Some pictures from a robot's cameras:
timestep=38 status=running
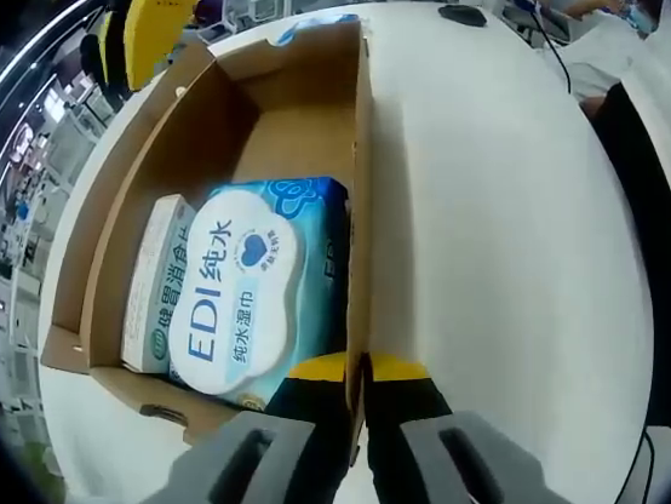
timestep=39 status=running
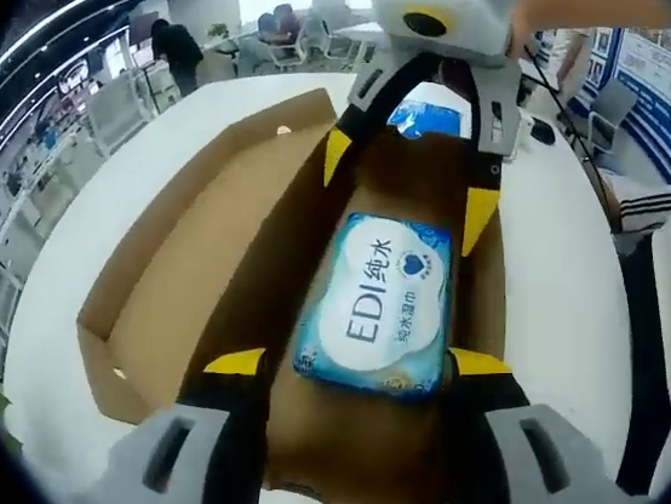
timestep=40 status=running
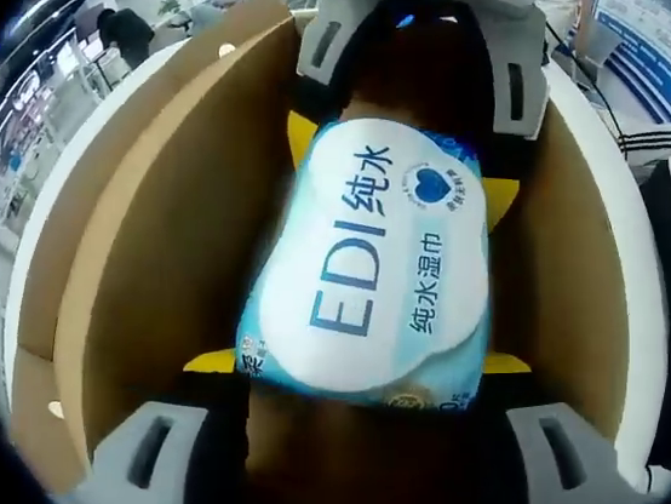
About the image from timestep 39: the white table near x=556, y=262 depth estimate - 21.7 cm
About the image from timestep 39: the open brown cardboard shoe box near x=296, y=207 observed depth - 18.9 cm
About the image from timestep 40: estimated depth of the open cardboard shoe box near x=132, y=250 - 6.4 cm
